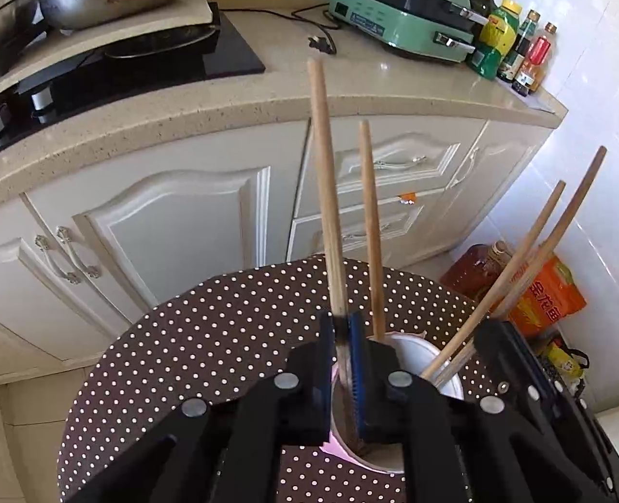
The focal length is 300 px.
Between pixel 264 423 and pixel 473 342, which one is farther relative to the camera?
pixel 473 342

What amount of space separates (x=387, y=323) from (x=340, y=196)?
31.5 centimetres

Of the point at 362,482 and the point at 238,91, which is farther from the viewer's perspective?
the point at 238,91

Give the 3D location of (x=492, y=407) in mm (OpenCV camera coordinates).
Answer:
(46, 41, 59)

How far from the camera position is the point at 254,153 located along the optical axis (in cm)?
37.5

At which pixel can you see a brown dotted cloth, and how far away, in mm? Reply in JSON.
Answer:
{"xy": [190, 359], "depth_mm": 231}

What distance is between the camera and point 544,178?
28.03 inches

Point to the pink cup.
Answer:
[383,460]

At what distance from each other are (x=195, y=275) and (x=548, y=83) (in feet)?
3.609

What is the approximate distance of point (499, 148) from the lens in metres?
0.604

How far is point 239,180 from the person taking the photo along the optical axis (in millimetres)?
409

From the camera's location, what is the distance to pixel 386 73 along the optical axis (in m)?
0.409

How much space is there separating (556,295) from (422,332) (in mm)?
828

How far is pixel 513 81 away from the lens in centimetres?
59.6

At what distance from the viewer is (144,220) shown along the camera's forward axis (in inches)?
15.30

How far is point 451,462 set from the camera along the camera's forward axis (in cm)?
4.5

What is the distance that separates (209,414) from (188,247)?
1.502ft

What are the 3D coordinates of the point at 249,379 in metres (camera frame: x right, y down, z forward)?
(-0.052, 0.106, 0.230)

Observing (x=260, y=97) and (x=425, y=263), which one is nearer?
(x=260, y=97)

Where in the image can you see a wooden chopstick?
(325, 175)
